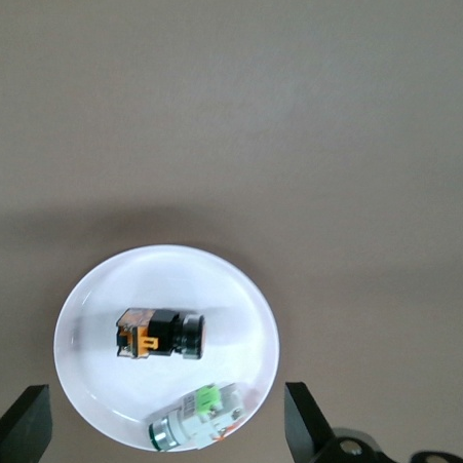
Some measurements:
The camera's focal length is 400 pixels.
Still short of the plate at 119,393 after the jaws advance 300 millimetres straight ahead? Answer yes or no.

No.

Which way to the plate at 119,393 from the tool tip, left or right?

left

